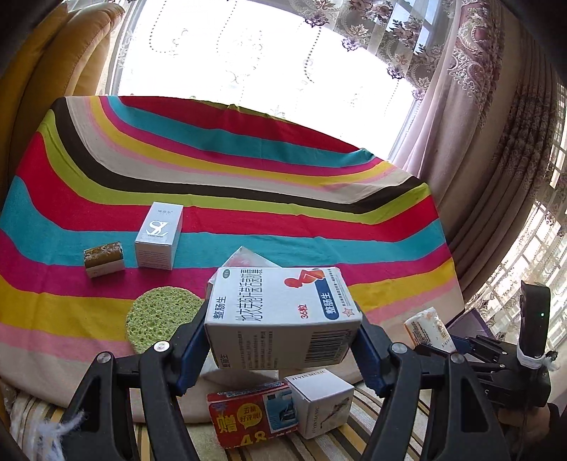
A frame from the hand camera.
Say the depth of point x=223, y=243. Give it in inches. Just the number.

10.9

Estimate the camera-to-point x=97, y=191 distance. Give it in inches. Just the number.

9.8

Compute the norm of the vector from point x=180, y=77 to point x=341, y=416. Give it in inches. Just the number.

29.2

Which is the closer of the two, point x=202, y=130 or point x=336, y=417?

point x=336, y=417

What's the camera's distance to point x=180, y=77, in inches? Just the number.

16.8

